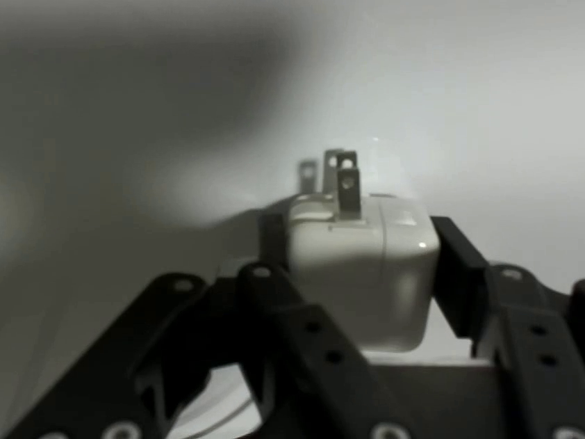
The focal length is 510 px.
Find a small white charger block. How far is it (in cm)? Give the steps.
Location: (364, 241)
Edge pixels: (303, 196), (428, 310)
Size in pixels = sqrt((428 - 303)**2 + (310 - 196)**2) = 169 px
True size ~ 5.0 cm
Distance = focal length * true size / size in pixels = 510 * 5.0 / 169 = 15.1 cm
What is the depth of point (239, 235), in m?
0.18
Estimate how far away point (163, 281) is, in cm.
11.8
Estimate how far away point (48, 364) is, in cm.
21.5
